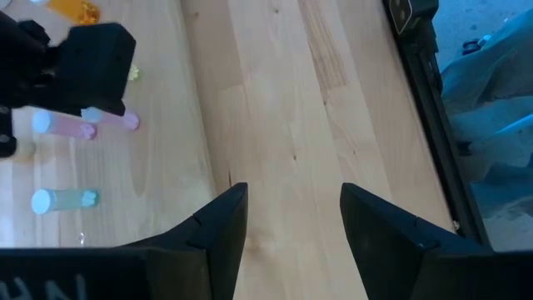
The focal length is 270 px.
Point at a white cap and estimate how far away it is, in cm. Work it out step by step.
Location: (43, 199)
Endpoints: (44, 189), (44, 212)
Size in the image = 212 − 189 = 23 px
Physical size ≈ 2.5 cm
Distance from the camera = focal length × physical size ÷ size in the image = 270 × 2.5 ÷ 23 = 29.3 cm
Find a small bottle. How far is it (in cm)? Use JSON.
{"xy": [75, 12], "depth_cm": 35.6}
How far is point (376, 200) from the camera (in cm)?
8.8
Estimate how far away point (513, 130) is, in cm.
90.4
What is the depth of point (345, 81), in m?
0.326
